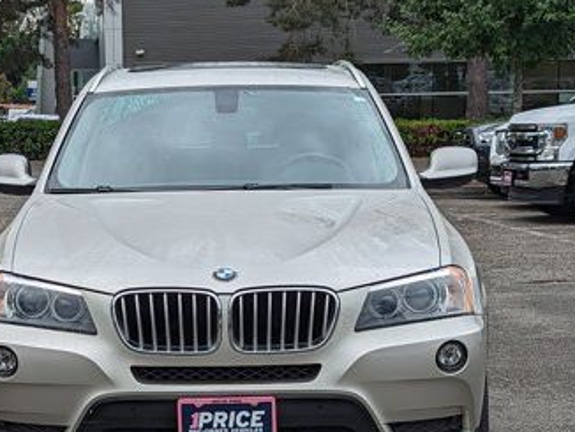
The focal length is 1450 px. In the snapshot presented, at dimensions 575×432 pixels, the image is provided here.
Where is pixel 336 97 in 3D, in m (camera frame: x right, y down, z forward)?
(0.21, -0.52, 6.39)

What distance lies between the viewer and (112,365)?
15.0ft

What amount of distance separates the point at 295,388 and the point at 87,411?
0.67m

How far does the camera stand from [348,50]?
4686 centimetres

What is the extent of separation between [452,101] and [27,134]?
63.5ft

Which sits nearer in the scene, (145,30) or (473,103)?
(473,103)

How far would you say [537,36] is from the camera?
94.9 ft

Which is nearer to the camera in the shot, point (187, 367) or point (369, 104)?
point (187, 367)

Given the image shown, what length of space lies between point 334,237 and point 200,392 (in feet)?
2.41

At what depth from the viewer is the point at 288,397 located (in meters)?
4.56

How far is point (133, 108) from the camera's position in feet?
20.6

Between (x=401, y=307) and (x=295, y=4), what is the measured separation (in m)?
39.5

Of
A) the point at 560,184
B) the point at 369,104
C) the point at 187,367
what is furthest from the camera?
the point at 560,184

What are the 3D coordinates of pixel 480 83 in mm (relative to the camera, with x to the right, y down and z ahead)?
(5206, -3562, 39680)

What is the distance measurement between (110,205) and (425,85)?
161ft

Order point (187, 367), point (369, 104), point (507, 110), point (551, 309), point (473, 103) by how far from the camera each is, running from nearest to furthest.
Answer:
1. point (187, 367)
2. point (369, 104)
3. point (551, 309)
4. point (473, 103)
5. point (507, 110)

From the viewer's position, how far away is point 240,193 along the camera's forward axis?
545 centimetres

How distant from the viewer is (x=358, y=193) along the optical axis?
18.3ft

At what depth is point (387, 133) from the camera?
622 centimetres

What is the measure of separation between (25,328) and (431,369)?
4.33 feet

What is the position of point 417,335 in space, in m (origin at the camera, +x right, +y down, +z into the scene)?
(0.42, 0.39, 4.67)

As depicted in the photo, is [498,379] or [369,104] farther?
[498,379]

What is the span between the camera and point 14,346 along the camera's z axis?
4.65 m
